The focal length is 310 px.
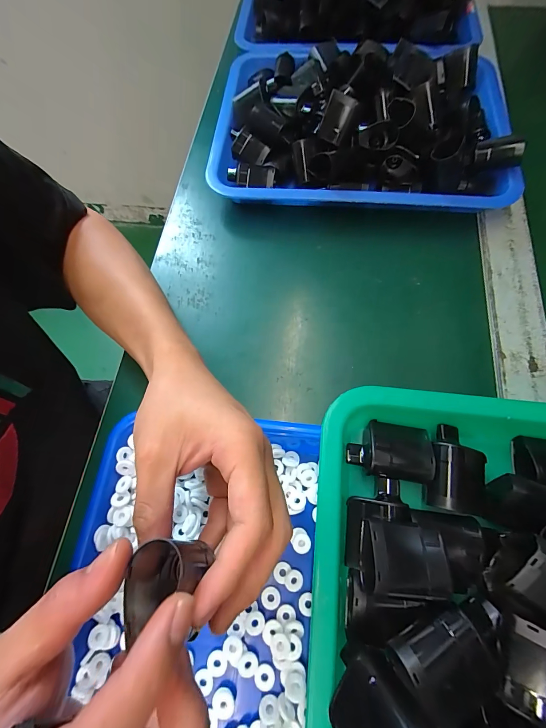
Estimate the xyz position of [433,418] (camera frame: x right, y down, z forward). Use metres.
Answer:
(0.112, 0.038, 0.218)

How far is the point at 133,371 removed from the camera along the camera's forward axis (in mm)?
270

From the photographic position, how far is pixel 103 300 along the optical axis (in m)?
0.262

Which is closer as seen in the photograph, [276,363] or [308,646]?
[308,646]

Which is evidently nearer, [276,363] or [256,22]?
[276,363]

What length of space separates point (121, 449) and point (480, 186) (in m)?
0.437

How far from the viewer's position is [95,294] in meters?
0.268

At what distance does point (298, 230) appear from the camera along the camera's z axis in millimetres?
353

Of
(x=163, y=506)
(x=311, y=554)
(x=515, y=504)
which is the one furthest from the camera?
(x=311, y=554)

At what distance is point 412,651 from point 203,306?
11.59 inches

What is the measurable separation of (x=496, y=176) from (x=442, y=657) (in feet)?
1.350

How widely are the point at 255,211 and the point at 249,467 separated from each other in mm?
315

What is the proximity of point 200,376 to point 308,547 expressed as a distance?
15.0 cm

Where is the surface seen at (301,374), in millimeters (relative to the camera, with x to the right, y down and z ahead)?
(26, 10, 287)

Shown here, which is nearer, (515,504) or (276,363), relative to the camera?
(515,504)

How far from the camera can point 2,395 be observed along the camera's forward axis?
0.805 feet

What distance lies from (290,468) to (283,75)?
1.524 feet

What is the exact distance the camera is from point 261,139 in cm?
36.1

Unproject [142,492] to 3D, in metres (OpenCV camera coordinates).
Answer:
(-0.064, 0.063, 0.154)

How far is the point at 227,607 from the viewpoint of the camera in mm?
140

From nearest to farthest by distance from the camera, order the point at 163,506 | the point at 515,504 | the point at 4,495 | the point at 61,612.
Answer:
the point at 61,612 < the point at 163,506 < the point at 515,504 < the point at 4,495

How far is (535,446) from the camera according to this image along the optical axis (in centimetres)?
22.5

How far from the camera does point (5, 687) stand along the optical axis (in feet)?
0.353
